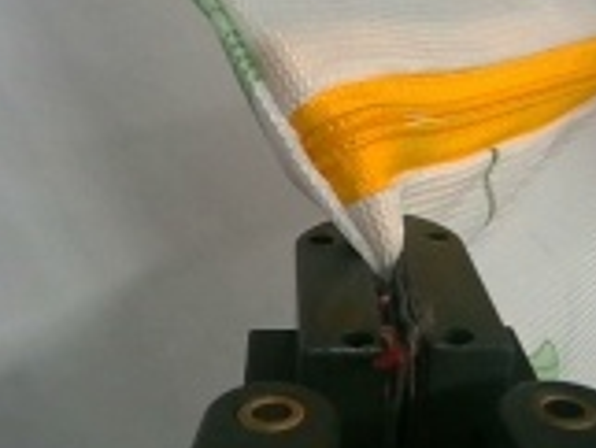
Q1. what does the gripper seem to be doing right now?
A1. it seems to be pinching and holding up a piece of cloth.

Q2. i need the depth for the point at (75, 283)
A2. 122 millimetres

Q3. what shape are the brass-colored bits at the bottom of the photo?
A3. they're round rings with a hole in the middle.

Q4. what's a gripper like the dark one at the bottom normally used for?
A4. it's normally used for grabbing and holding things.

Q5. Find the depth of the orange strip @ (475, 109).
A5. 203 millimetres

